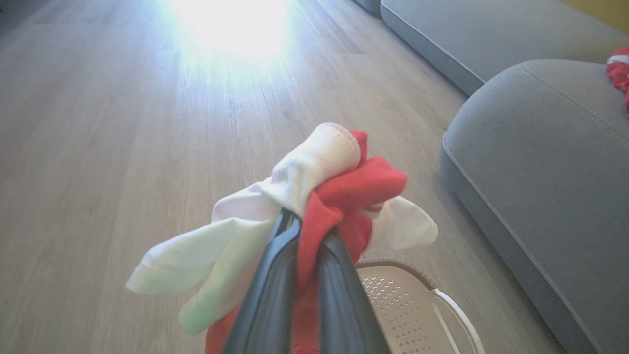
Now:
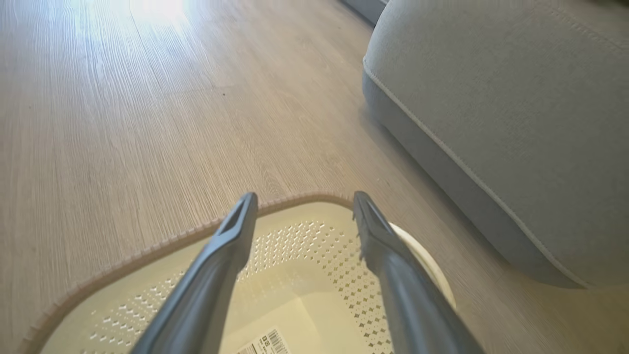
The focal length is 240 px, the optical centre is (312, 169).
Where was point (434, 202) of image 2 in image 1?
[499, 278]
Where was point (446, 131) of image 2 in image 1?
[514, 218]
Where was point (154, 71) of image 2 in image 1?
[273, 130]
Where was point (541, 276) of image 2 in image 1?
out of view
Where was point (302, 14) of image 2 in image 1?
[390, 79]
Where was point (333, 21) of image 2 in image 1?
[418, 85]
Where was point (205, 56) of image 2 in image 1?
[309, 119]
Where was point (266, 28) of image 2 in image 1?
[357, 94]
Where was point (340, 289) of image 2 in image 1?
[397, 337]
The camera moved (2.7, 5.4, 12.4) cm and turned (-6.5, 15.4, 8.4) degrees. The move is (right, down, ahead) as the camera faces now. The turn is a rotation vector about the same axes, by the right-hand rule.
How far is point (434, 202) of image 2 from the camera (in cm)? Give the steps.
Same point in image 1: (499, 278)
Lens distortion: too large to triangulate
Estimated depth ≈ 49.8 cm
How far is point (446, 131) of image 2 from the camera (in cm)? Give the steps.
Same point in image 1: (514, 218)
Lens distortion: too large to triangulate
Estimated depth ≈ 40.1 cm
